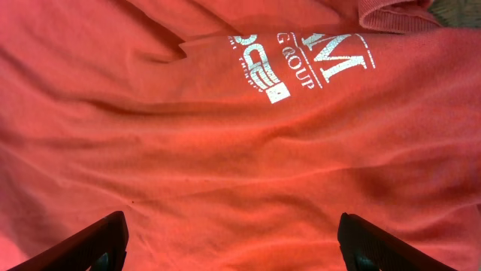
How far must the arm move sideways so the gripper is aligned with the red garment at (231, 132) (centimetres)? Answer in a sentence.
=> I'd say 0.7 cm to the left.
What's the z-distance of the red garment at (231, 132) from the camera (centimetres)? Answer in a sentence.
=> It's about 20.1 cm away.
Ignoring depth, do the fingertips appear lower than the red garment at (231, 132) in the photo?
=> Yes.
